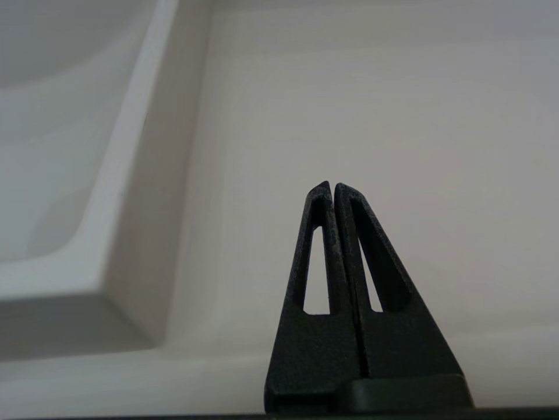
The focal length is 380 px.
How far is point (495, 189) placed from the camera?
0.760 ft

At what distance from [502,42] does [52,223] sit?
39.6 cm

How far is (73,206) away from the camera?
0.943 feet

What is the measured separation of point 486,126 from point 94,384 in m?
0.295

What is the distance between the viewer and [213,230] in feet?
0.795

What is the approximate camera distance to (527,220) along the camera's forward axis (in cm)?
21.6

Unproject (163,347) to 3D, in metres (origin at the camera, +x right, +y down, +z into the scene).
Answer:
(-0.061, 0.073, 0.204)

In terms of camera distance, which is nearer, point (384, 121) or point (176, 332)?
point (176, 332)

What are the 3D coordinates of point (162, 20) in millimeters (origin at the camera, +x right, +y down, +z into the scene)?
(-80, -131, 266)

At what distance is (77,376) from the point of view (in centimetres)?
20.1

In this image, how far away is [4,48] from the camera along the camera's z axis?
39.1cm

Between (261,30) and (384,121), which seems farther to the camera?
(261,30)

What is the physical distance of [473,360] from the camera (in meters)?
0.176

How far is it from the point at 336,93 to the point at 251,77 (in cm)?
7.7

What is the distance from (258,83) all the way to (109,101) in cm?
14.3

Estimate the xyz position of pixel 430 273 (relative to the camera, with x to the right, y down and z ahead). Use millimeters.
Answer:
(85, 36, 205)

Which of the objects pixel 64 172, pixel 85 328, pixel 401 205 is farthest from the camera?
pixel 64 172

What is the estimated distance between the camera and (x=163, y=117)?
0.238 m

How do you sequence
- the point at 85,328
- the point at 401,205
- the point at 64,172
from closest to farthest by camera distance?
1. the point at 85,328
2. the point at 401,205
3. the point at 64,172

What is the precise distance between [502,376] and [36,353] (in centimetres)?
23.6

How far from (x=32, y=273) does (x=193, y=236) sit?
93 mm

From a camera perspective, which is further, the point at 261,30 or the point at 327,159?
the point at 261,30

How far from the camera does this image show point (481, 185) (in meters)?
0.235
